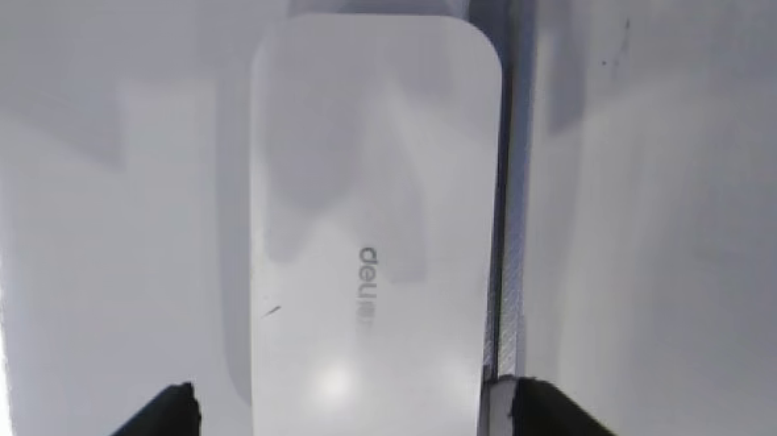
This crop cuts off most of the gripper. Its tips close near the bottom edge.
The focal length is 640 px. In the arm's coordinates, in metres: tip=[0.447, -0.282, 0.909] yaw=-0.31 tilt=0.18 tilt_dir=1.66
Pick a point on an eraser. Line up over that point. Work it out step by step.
Eraser: pixel (369, 258)
Going straight down, the gripper lands at: (361, 338)
Error right in the image ≈ 0.002 m
Error up in the image ≈ 0.021 m
Image right, in the arm's axes = (cos(yaw), sin(yaw)) = (cos(-0.31), sin(-0.31)) = (0.952, -0.305)
Image up, in the arm's axes = (-sin(yaw), cos(yaw)) = (0.305, 0.952)
Move = error right × image right + error up × image up = 0.002 × (0.952, -0.305) + 0.021 × (0.305, 0.952) = (0.008, 0.019) m
New position = tip + move = (0.447, -0.282) + (0.008, 0.019) = (0.455, -0.263) m
Length of the move = √(0.008² + 0.019²) = 0.021 m
Lined up to begin with (within 0.02 m)? 0.021 ≥ 0.02, so no
